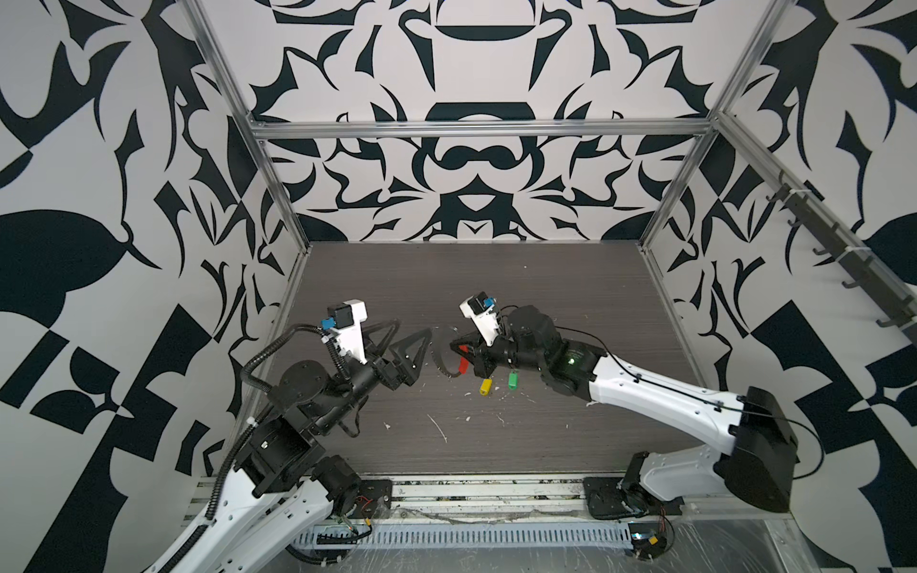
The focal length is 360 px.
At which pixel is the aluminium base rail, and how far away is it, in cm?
(420, 500), 76.3 cm
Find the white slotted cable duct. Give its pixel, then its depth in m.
(599, 534), 0.716 m
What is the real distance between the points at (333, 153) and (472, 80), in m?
0.43
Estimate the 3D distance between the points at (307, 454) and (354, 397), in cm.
9.1
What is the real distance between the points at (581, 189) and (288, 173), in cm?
88.9
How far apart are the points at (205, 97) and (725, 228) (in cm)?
126.9
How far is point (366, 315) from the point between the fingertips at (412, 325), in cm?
10.1
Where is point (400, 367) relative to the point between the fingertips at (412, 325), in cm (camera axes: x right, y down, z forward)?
-0.5, 4.8, -9.3
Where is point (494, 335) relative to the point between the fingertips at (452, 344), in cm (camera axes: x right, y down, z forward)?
7.9, -2.9, -7.2
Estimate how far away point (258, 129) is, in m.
0.94
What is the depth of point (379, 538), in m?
0.71
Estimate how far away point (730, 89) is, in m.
0.87
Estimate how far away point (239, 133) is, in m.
0.94
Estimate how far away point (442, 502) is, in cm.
75.3
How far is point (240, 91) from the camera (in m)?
0.89
